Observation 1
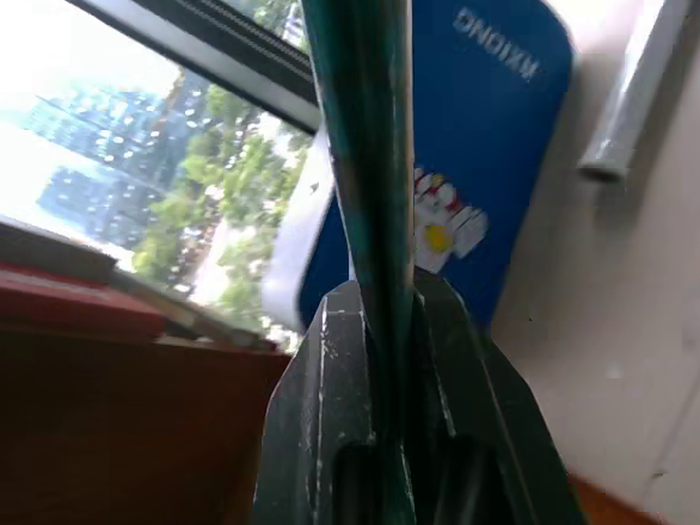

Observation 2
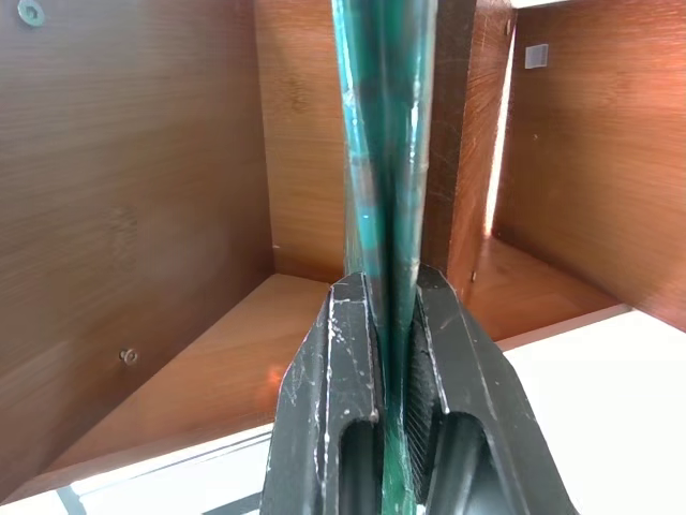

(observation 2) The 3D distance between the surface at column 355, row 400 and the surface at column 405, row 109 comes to 4.4 cm.
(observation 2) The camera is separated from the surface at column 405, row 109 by 6.4 cm.
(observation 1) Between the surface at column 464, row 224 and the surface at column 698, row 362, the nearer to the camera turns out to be the surface at column 698, row 362.
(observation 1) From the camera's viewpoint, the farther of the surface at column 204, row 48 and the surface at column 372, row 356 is the surface at column 204, row 48.
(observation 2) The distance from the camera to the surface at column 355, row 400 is 6.1 cm.
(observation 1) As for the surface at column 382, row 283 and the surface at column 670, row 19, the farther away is the surface at column 670, row 19.
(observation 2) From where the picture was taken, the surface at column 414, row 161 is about 6.5 cm away.
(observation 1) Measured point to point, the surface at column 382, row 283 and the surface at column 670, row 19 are 44.4 cm apart.
